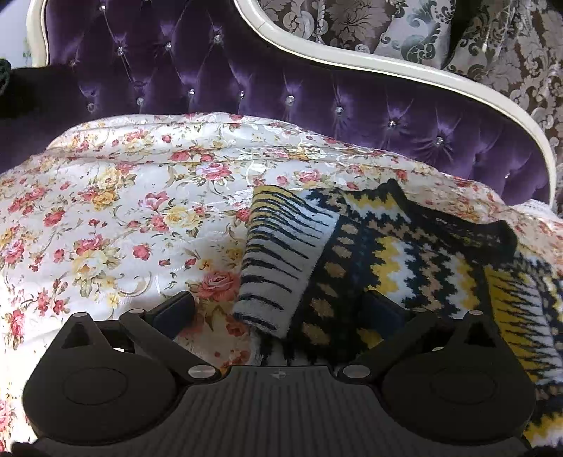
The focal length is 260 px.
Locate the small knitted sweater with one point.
<415, 260>

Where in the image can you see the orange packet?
no orange packet in view

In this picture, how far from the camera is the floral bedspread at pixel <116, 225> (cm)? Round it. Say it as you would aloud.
eighteen centimetres

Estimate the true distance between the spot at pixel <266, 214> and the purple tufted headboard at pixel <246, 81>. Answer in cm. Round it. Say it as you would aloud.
thirty-six centimetres

